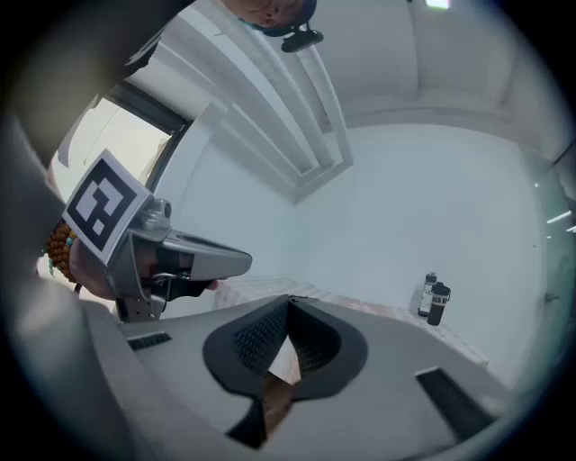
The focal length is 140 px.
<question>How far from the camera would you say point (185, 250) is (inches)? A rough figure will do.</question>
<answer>Approximately 4 inches</answer>
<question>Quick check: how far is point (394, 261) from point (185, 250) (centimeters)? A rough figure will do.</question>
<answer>Approximately 104 centimeters</answer>
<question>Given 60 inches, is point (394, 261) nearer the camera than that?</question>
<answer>Yes</answer>
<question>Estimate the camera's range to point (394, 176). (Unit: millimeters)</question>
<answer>Approximately 870 millimeters</answer>
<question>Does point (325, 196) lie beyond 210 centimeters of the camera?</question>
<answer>No</answer>
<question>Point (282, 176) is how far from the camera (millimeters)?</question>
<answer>Approximately 1179 millimeters</answer>
